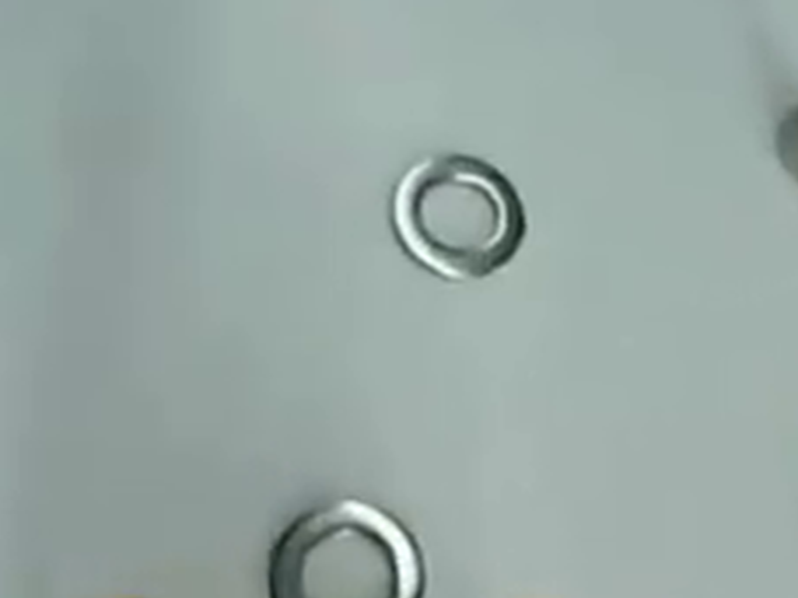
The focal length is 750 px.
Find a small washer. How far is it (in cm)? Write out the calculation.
Position in the image: (351, 515)
Opposite edges: (271, 575), (425, 575)
Span in pixels = 425 - 271 = 154 px
Physical span ≈ 3.5 cm
Depth = focal length × physical span / span in pixels = 750 × 3.5 / 154 = 17.0 cm
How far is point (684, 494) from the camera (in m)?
0.16
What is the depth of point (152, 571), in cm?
15.9
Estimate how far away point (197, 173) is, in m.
0.20
